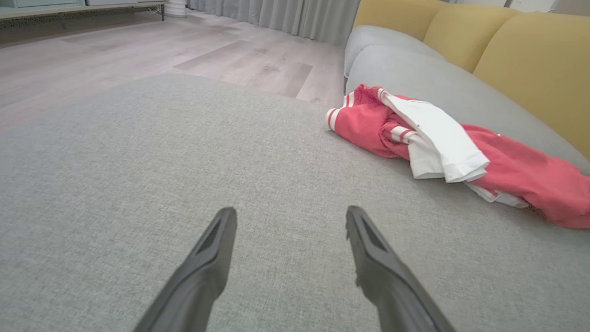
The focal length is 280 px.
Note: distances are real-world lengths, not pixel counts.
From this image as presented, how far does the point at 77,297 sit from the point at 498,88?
1.53 metres

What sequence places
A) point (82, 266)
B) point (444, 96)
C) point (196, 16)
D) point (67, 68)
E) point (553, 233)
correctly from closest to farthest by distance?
point (82, 266) → point (553, 233) → point (444, 96) → point (67, 68) → point (196, 16)

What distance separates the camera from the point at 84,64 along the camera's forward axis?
1.41 metres

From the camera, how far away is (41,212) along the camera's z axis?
17.9 centimetres

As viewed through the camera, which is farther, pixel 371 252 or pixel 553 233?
pixel 553 233

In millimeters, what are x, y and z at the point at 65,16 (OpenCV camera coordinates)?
(-1701, -1113, 2051)

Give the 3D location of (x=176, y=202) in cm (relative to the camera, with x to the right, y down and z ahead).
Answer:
(-8.9, 2.7, 20.4)

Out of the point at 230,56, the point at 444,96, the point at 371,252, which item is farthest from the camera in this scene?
the point at 230,56

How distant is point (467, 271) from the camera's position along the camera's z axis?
19.8cm

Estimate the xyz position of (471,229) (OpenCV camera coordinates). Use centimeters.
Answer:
(15.4, 5.5, 23.6)

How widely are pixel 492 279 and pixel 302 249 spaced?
14.4 cm

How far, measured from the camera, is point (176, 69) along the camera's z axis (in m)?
1.61

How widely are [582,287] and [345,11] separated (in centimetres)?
377.2

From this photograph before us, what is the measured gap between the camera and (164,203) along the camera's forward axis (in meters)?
0.20

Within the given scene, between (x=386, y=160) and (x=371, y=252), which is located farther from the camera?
(x=386, y=160)

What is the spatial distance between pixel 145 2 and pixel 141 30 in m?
0.36

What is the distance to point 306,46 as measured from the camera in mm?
3065

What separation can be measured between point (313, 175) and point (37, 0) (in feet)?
6.89

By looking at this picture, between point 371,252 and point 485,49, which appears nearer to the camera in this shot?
point 371,252

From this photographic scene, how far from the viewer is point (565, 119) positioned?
0.82 metres

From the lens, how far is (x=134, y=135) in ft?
0.88

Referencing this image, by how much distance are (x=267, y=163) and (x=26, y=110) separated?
1.18 metres

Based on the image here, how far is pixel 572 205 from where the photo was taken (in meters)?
0.24
